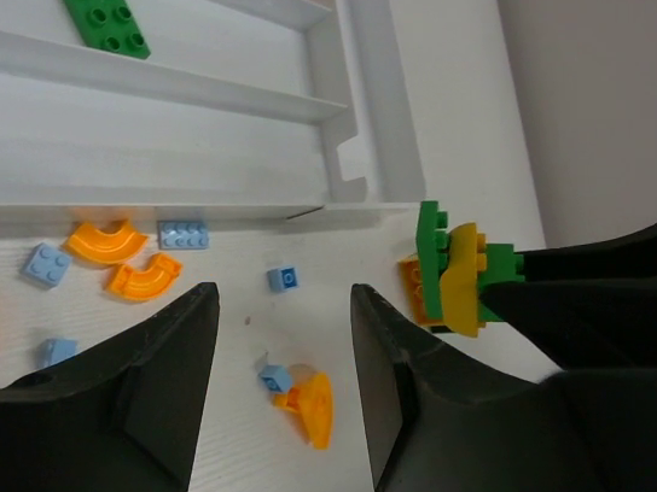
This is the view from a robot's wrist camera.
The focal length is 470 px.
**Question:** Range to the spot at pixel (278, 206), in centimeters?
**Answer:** I'd estimate 29.6 centimeters.

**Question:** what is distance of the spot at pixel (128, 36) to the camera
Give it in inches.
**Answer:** Roughly 10.2 inches.

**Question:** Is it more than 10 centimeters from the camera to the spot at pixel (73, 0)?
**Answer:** Yep.

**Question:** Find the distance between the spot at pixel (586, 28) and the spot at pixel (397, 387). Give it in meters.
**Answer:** approx 0.804 meters

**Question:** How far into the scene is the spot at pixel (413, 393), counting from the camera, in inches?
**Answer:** It's roughly 2.9 inches from the lens.

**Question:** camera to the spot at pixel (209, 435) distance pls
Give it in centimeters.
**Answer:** Close to 27.3 centimeters.

